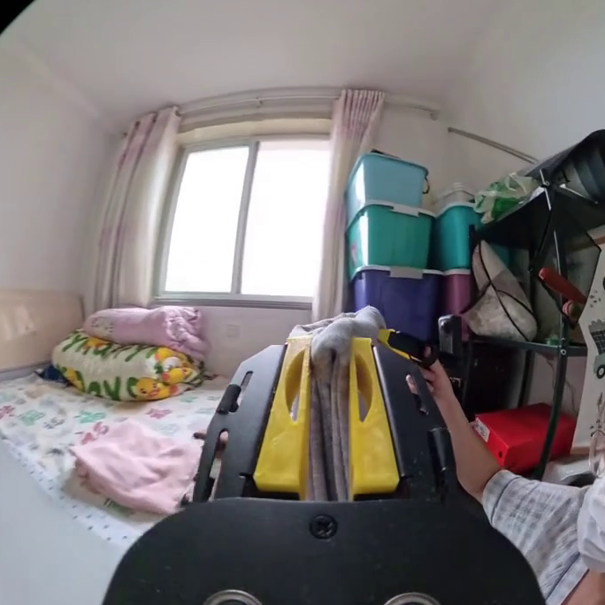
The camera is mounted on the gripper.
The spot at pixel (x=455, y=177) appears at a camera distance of 2.5 m.
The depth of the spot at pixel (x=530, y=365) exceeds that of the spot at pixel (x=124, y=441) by 0.5 m.
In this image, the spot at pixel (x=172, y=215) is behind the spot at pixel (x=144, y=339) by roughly 1.2 m.
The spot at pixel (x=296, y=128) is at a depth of 3.2 m.
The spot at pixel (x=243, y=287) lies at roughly 3.2 m from the camera.
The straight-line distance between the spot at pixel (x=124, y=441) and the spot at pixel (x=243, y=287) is 2.4 m.
